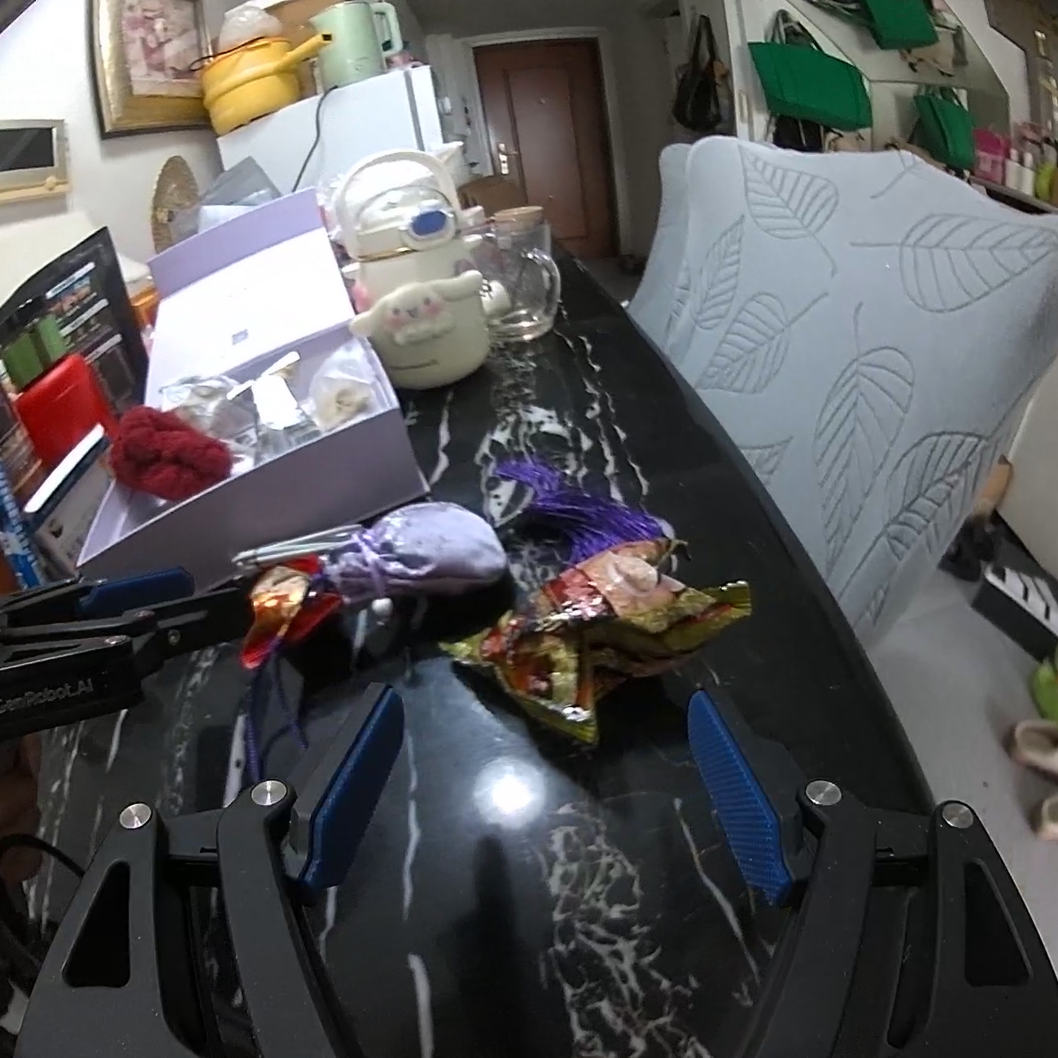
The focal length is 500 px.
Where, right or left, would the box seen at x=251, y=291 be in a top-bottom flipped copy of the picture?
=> left
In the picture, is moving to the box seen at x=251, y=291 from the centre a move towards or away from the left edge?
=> towards
